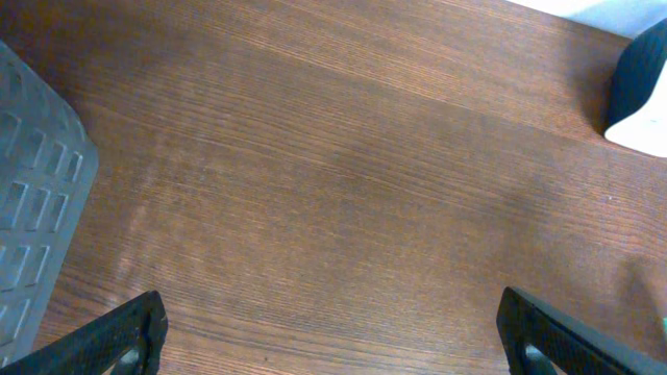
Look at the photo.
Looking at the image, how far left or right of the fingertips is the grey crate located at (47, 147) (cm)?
18 left
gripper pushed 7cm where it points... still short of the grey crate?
Yes
